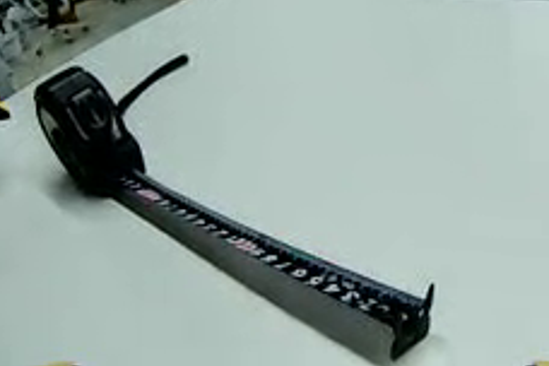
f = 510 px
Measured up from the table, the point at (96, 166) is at 25 millimeters.
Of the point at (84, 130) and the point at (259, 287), the point at (84, 130) is higher.
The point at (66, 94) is 75 millimeters above the table.
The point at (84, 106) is 64 millimeters above the table.
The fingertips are 57 millimeters off the table.
